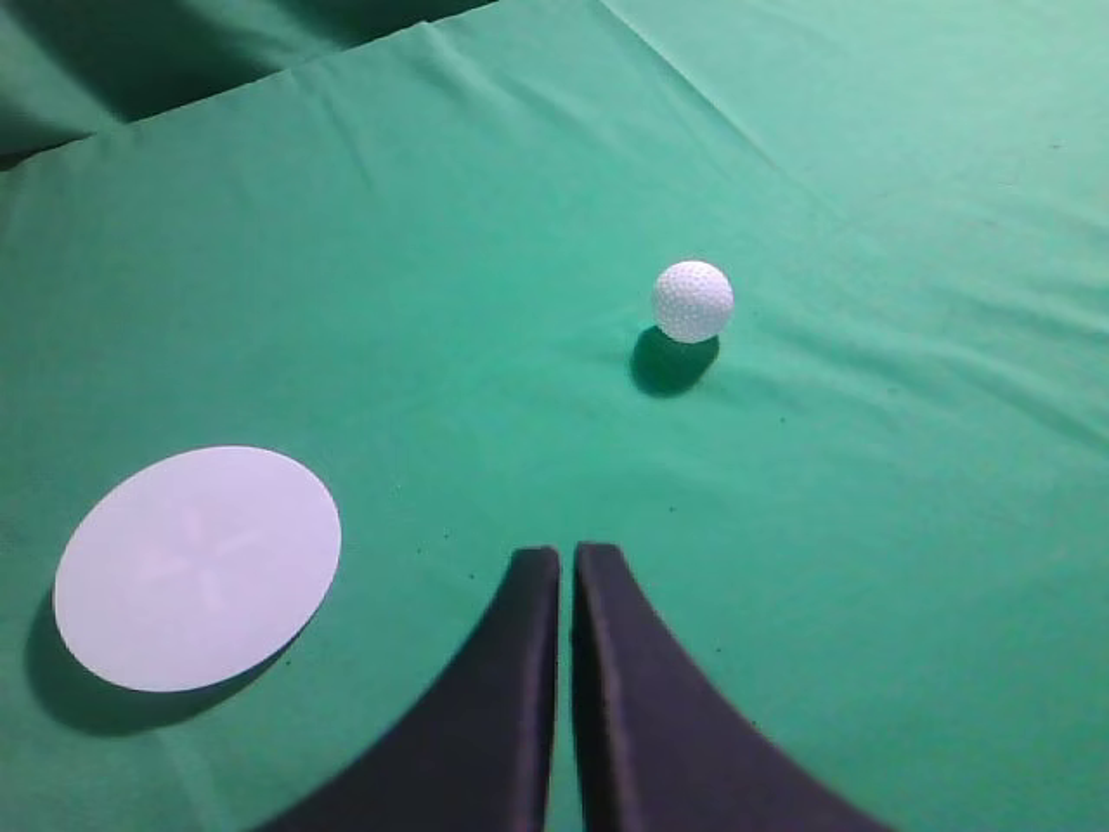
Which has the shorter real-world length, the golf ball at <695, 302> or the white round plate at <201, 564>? The golf ball.
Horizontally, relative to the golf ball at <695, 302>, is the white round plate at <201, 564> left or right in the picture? Left.
